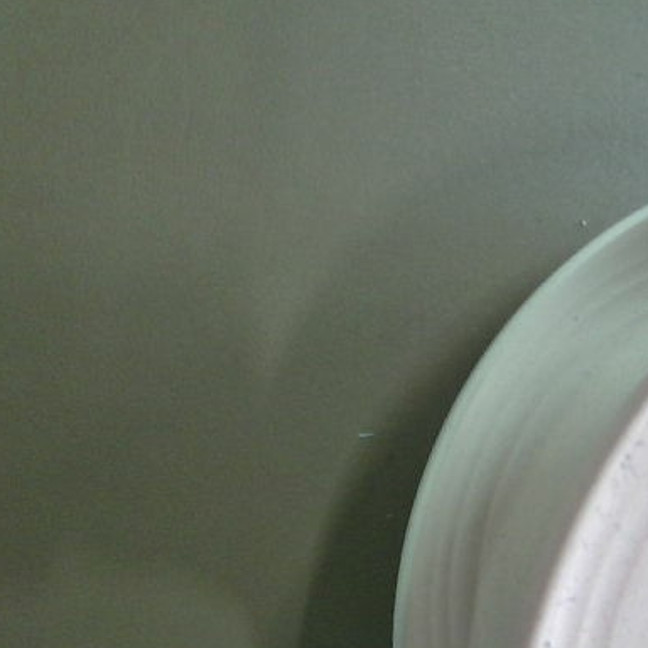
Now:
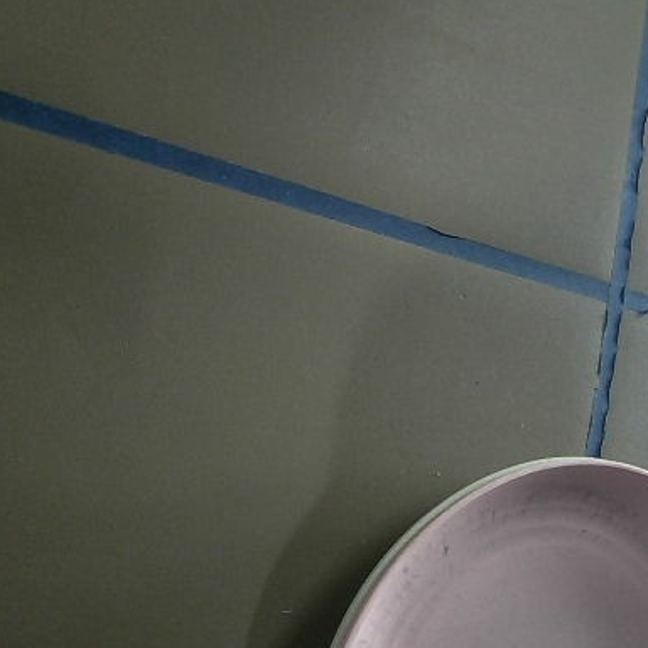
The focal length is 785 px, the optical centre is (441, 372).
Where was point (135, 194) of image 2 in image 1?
out of view
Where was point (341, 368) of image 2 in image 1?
[421, 44]
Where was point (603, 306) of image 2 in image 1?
out of view
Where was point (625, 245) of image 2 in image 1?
out of view
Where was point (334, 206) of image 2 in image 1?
out of view
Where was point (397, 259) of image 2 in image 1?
out of view
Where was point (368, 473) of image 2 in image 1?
[477, 220]
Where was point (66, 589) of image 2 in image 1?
[5, 408]
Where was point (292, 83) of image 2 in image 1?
out of view
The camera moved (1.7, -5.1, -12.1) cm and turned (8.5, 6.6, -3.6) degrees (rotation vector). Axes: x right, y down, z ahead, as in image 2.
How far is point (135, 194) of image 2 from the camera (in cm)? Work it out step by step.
Match in image 1: out of view, so can't triangulate
Depth by eye ≈ 29.2 cm
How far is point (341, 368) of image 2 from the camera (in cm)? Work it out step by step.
Match in image 1: (421, 44)
Lens distortion: small
Without the rotation = (421, 44) rotated by (-8.5, -6.6, 3.6) degrees = (349, 168)
Parallax in y = 168 - 368 = -200 px
Pixels from centre = 168 - 372 = -204 px
Depth = (focal length · move down - pixels from centre · move ahead) / parallax = (785 · (-5.1) - (-204) · (-12.1)) / (-200) = (-4003.5 - 2468.4) / (-200) = -6471.9 / (-200) = 32.4 cm
